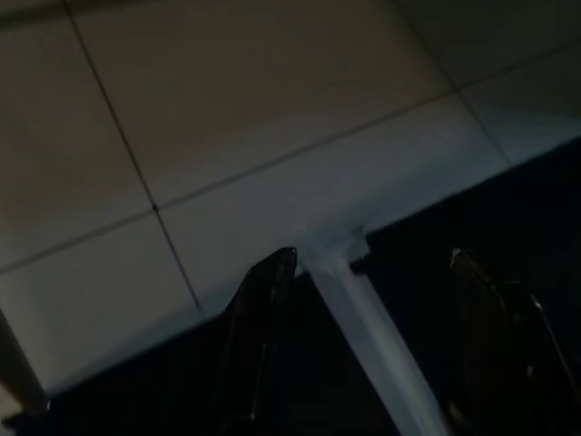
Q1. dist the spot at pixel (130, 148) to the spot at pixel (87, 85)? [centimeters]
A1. roughly 13.6cm

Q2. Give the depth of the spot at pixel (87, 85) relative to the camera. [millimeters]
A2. 855mm, roughly.

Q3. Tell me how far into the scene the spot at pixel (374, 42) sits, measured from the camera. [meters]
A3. 0.933m or so.

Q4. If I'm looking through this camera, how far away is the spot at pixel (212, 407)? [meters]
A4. Roughly 0.070m.

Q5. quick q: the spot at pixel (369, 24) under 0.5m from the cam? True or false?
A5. False.

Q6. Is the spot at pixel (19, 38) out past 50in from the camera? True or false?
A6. False.

